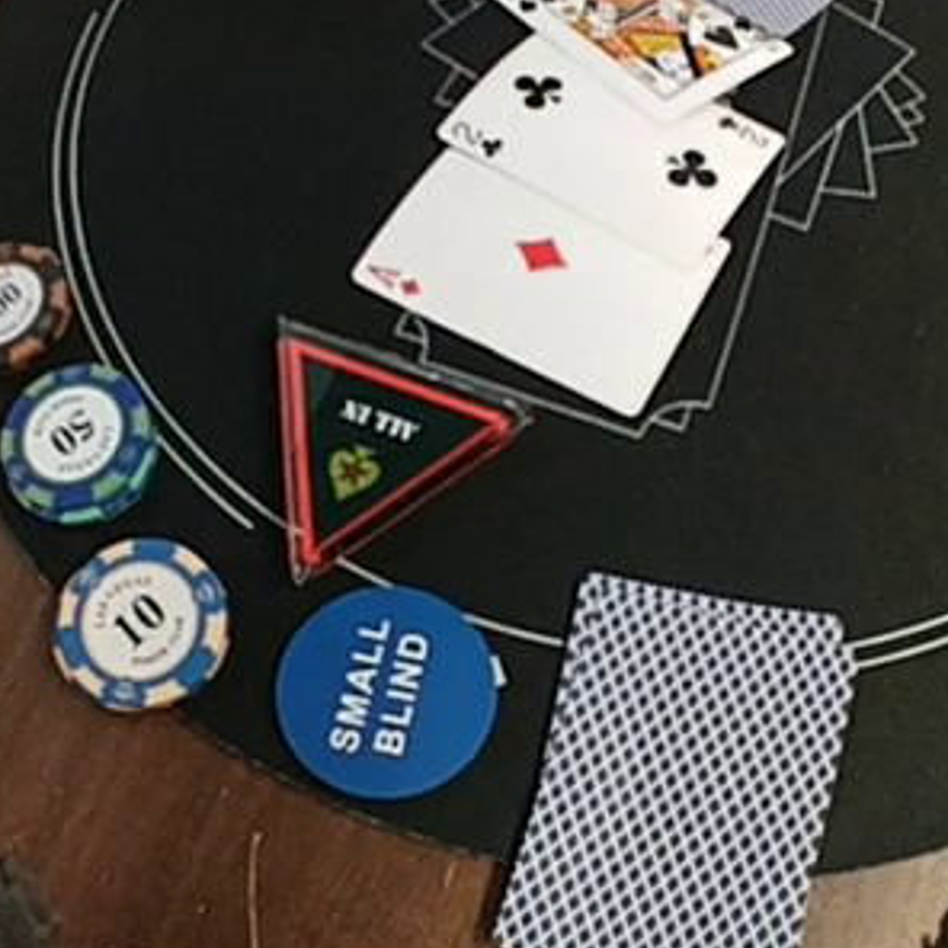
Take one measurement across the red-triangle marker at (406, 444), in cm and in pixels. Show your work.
Physical size ≈ 5.5 cm
Edges: (287, 451), (514, 438)
Apparent size = √((514 − 287)² + (451 − 438)²) = 227 px
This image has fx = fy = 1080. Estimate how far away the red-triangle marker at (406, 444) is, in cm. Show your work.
Distance = focal length × physical size ÷ apparent size = 1080 × 5.5 ÷ 227 = 26.2 cm
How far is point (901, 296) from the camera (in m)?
0.28
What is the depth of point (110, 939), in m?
0.21
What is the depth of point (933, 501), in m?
0.25
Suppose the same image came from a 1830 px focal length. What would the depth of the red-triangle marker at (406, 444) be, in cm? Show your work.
Distance = focal length × physical size ÷ apparent size = 1830 × 5.5 ÷ 227 = 44.3 cm
